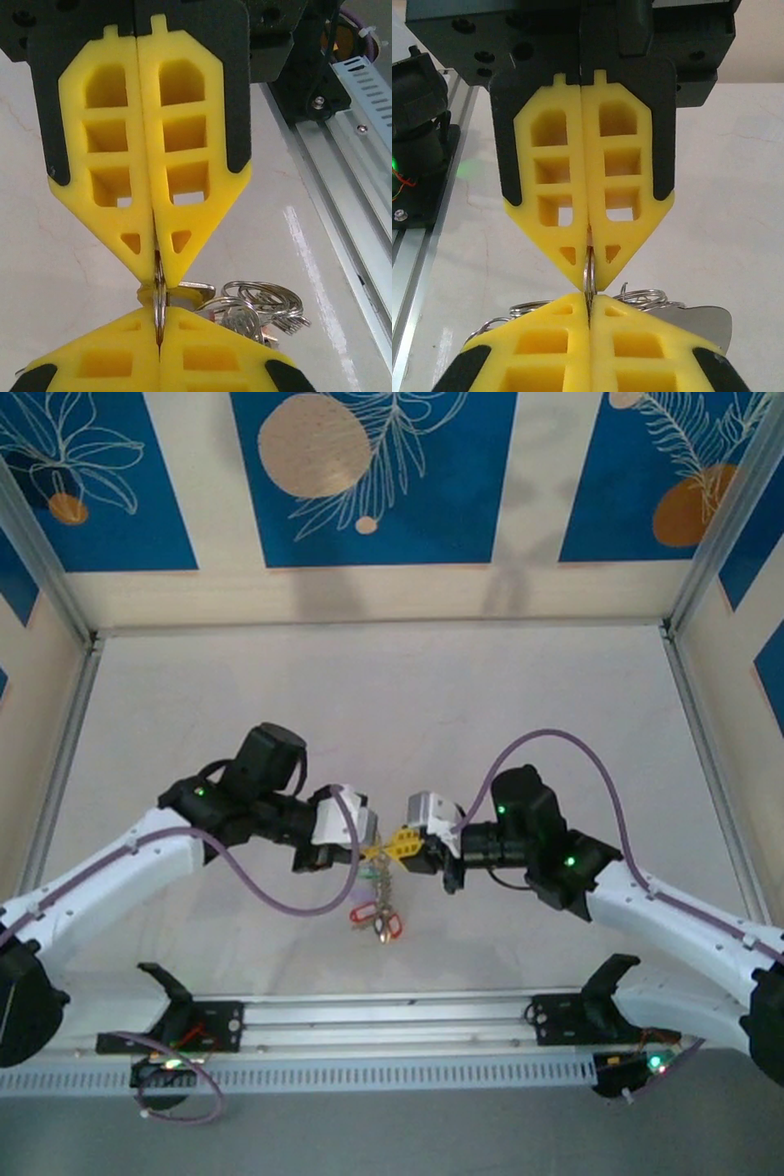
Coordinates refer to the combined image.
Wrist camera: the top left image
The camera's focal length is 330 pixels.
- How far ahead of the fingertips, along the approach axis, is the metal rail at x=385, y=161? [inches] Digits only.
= 9.2
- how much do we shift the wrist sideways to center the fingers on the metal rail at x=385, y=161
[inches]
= 8.5 right
